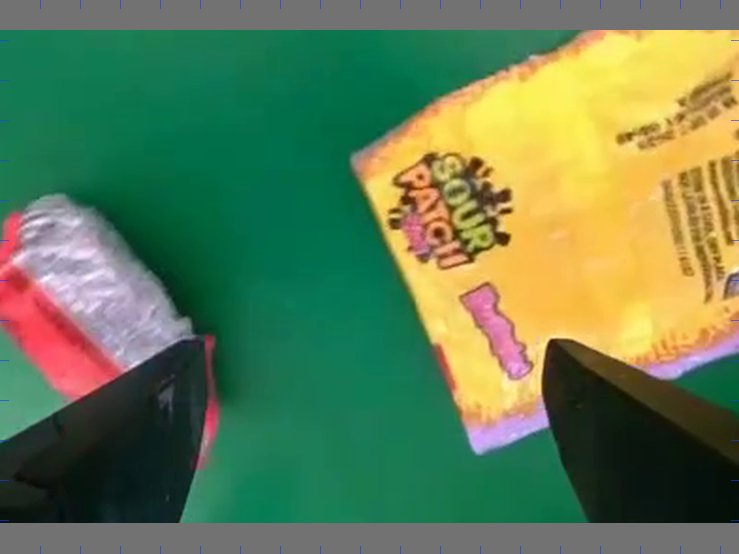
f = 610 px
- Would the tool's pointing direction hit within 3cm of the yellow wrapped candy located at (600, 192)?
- No.
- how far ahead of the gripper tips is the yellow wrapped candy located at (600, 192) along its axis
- Approximately 2.1cm.
